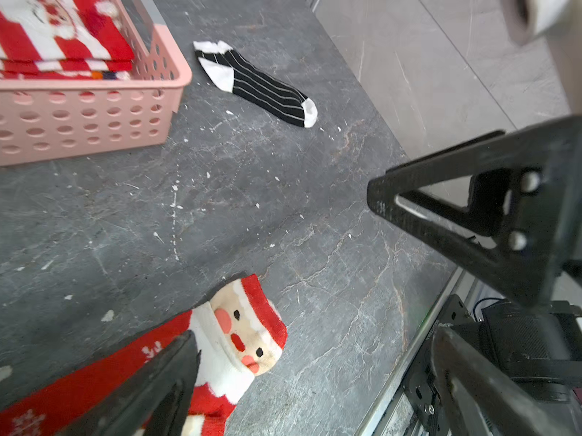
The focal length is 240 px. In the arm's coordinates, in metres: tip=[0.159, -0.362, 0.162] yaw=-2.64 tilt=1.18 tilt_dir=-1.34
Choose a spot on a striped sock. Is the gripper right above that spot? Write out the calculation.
Striped sock: at (235, 76)
Spot straight below the gripper: (220, 372)
Offset right in the image: about -0.058 m (as if seen from straight overhead; perspective puts the point's pixel right of the landing spot)
Offset up in the image: about 0.341 m
Image right, in the arm's axes = (cos(yaw), sin(yaw)) = (cos(-2.64), sin(-2.64)) = (-0.877, -0.481)
Image up, in the arm's axes = (-sin(yaw), cos(yaw)) = (0.481, -0.877)
Move = offset right * image right + offset up * image up = -0.058 * (-0.877, -0.481) + 0.341 * (0.481, -0.877) = (0.215, -0.271) m
Target = tip + move = (0.159, -0.362) + (0.215, -0.271) = (0.374, -0.633) m
Length of the move = sqrt(0.215^2 + (-0.271)^2) = 0.346 m
Lined up (within 0.02 m)? 0.346 >= 0.02, so no
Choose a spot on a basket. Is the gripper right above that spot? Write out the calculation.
Basket: at (31, 120)
Spot straight below the gripper: (220, 372)
Offset right in the image: about -0.162 m
Offset up in the image: about 0.122 m
Image right, in the arm's axes = (cos(yaw), sin(yaw)) = (cos(-2.64), sin(-2.64)) = (-0.877, -0.481)
Image up, in the arm's axes = (-sin(yaw), cos(yaw)) = (0.481, -0.877)
Move = offset right * image right + offset up * image up = -0.162 * (-0.877, -0.481) + 0.122 * (0.481, -0.877) = (0.201, -0.029) m
Target = tip + move = (0.159, -0.362) + (0.201, -0.029) = (0.360, -0.391) m
Length of the move = sqrt(0.201^2 + (-0.029)^2) = 0.203 m
Lined up (within 0.02 m)? 0.203 >= 0.02, so no
